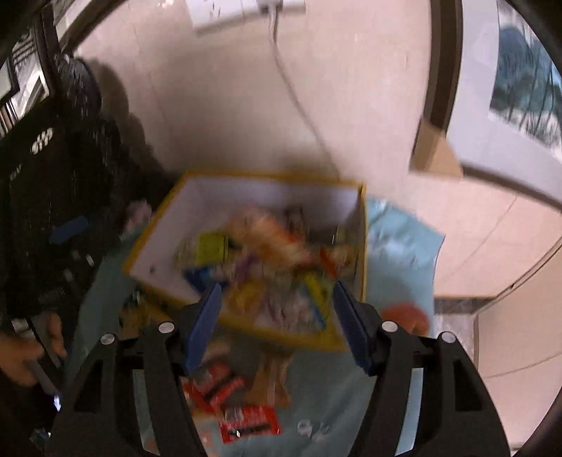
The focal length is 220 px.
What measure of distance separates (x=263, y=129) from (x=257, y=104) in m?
0.049

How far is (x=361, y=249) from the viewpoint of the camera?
0.251 meters

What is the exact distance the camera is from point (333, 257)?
0.308 m

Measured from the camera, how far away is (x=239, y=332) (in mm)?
300

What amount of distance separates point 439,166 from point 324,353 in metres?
0.329

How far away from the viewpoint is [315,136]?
1.114ft

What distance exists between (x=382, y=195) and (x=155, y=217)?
428 mm

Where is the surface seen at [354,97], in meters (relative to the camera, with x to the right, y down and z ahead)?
(0.114, -0.197, 0.263)

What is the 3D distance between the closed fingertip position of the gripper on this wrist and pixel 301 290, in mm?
188

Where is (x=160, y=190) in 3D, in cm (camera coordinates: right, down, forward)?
(-26.2, -8.8, 42.7)

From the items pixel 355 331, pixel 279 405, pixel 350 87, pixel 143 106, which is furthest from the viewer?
pixel 143 106

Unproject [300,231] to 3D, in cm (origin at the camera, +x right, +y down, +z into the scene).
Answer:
(3.6, 0.3, 35.1)

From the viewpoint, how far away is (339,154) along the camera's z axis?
13.99 inches

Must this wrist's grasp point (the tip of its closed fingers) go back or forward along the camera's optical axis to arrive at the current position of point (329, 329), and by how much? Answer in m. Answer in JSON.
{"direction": "forward", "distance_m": 0.139}

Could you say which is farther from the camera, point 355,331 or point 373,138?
point 373,138

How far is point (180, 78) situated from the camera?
0.285 m

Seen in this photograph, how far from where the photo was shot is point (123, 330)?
11.23 inches

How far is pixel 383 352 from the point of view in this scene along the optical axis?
62mm

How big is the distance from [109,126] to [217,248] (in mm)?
341

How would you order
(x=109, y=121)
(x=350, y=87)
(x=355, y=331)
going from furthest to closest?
(x=109, y=121), (x=350, y=87), (x=355, y=331)

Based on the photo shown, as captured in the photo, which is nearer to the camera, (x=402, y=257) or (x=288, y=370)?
(x=288, y=370)

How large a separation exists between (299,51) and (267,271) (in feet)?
1.090

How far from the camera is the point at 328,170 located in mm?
391

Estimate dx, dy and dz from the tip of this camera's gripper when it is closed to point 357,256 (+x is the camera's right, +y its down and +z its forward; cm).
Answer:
(10.5, -0.1, 14.5)

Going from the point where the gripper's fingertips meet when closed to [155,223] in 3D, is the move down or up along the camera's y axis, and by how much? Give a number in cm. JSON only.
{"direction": "up", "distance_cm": 4.7}

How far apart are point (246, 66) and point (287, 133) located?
0.139 m

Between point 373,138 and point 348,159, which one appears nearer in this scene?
point 373,138
